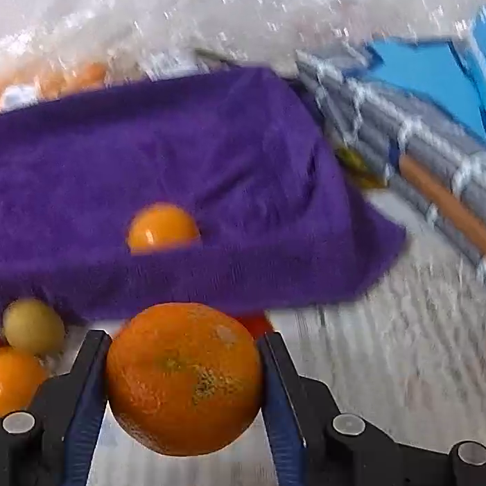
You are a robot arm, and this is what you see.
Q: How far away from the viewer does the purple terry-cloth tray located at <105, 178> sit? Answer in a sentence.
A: The purple terry-cloth tray located at <105, 178> has a depth from the camera of 28.7cm.
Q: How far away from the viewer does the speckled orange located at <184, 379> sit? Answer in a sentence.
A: The speckled orange located at <184, 379> has a depth from the camera of 9.6cm.
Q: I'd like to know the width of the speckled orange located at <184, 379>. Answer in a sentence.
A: The width of the speckled orange located at <184, 379> is 3.9cm.
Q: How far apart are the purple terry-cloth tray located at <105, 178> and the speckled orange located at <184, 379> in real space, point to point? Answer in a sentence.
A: The direct distance between the purple terry-cloth tray located at <105, 178> and the speckled orange located at <184, 379> works out to 21.1cm.
